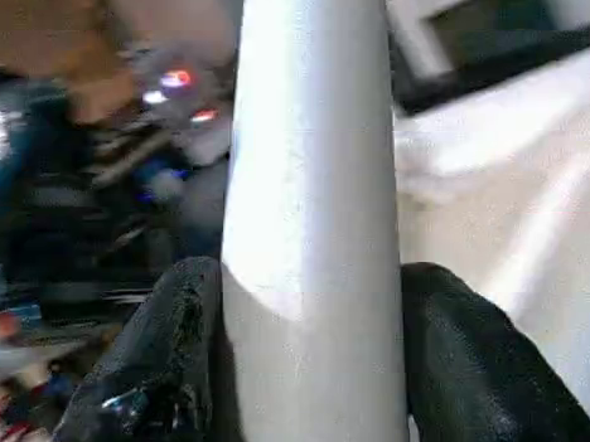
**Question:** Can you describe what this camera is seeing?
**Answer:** A pale tube runs up the middle of the view, between two dark gripper fingers at the bottom. The background is blurry, with a dark clutter of items and some small glowing lights on the left. On the right there is a pale, whitish surface with a dark-edged object above it.

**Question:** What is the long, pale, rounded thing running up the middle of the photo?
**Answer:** It looks like a white or light grey tube, possibly a leg for a piece of furniture.

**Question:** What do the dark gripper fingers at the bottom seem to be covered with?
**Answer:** They seem to be covered with a black, slightly shiny material such as rubber, plastic or tape.

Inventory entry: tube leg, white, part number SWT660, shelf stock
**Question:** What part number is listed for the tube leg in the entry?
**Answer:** SWT660

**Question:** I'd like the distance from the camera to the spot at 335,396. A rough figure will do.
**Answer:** Along the camera's viewing axis, the spot at 335,396 is 8 centimetres out.

